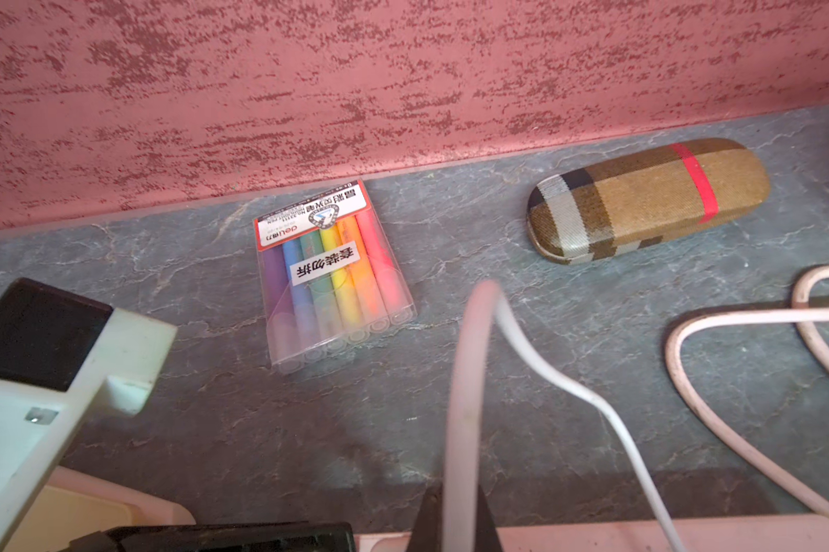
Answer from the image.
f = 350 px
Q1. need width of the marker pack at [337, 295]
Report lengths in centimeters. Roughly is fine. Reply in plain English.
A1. From the image, the width of the marker pack at [337, 295] is estimated at 10 cm.

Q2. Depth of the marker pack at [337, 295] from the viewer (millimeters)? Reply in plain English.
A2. Seen from the camera, the marker pack at [337, 295] lies at a depth of 244 mm.

